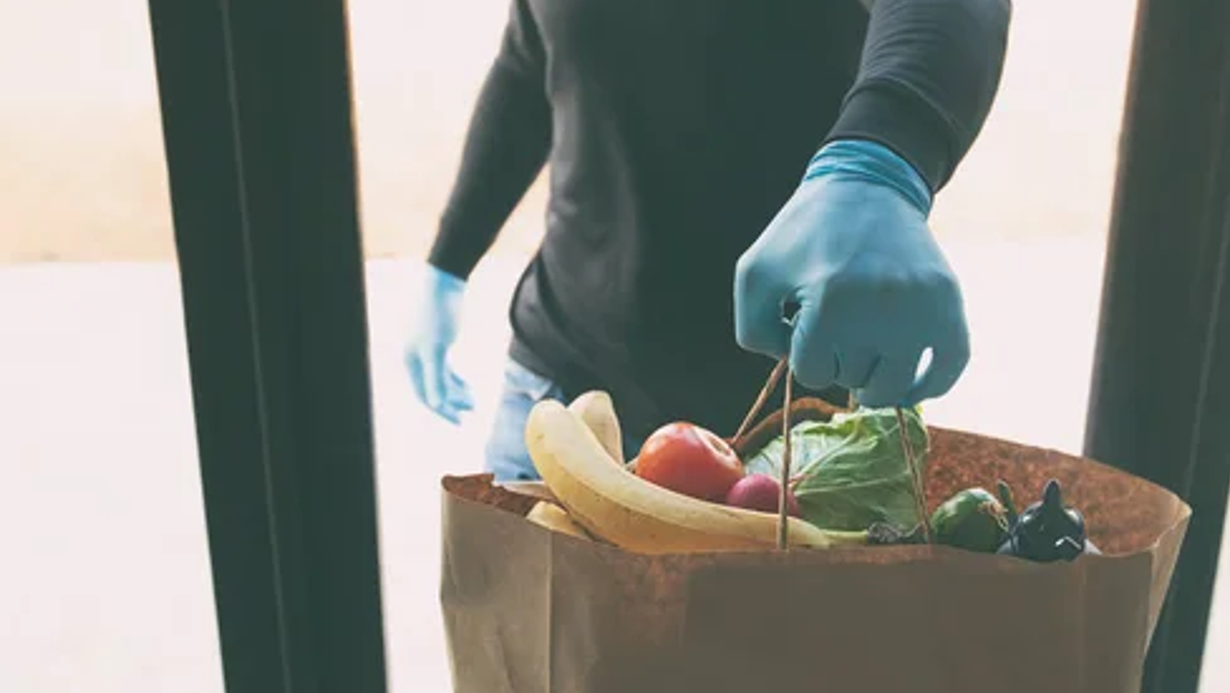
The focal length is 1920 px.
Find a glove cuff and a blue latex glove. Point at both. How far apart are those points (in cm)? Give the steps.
Glove cuff: at (870, 170), depth ≈ 110.3 cm
Blue latex glove: at (855, 283), depth ≈ 105.9 cm
Gap in the image plane ≈ 6.8 cm
Depth gap = 110.3 − 105.9 = 4.4 cm
Straight-line distance = √(gap in the image plane² + depth gap²) = √(6.8² + 4.4²) = 8.1 cm
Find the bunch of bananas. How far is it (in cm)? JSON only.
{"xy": [631, 497], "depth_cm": 102.2}
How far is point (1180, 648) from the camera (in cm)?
150.8
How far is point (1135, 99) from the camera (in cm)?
135.2
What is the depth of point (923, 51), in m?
1.12
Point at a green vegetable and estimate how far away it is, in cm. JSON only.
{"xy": [853, 469], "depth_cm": 109.1}
